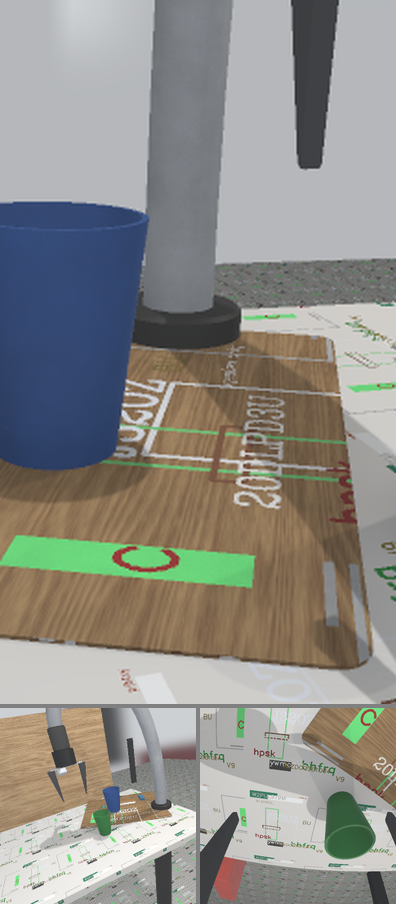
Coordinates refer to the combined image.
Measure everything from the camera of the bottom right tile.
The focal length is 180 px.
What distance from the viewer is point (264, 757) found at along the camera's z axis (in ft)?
0.82

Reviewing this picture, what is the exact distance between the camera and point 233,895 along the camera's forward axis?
134.4 cm

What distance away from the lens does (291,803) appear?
0.963 feet

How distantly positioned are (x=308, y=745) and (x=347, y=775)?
0.248ft

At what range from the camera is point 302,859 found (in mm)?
382

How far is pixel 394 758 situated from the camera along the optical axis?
234 millimetres

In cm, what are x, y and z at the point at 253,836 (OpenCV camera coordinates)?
(-8.7, 6.0, 34.6)

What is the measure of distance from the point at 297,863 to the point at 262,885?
207.6 cm

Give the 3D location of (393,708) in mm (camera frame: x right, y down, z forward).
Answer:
(126, -129, 192)

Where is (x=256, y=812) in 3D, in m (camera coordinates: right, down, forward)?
(-0.073, 0.012, 0.310)

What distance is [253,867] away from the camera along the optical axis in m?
1.94

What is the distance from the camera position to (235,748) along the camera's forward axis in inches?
9.51

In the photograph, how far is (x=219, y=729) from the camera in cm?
22.5

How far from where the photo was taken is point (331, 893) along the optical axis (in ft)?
7.41
